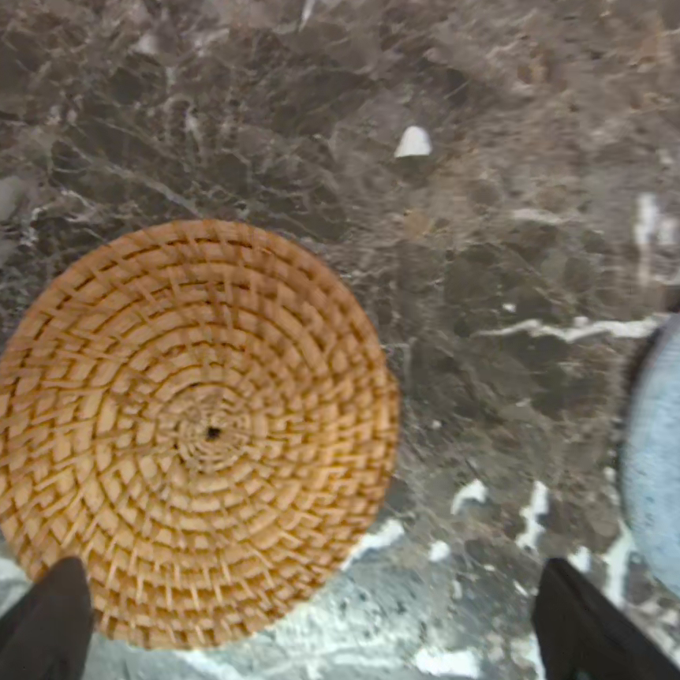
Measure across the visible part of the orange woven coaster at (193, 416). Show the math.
True span ≈ 10.4 cm
Opposite edges: (31, 308), (348, 551)
Span in pixels = √((348 - 31)² + (551 - 308)²) = 399 px
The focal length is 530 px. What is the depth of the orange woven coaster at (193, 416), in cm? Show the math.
Distance = focal length × true span / span in pixels = 530 × 10.4 / 399 = 13.8 cm
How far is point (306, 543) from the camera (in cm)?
14.8
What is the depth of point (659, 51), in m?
0.170
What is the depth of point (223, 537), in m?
0.143
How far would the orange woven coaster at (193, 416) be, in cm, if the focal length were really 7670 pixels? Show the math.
Distance = focal length × true span / span in pixels = 7670 × 10.4 / 399 = 199.9 cm
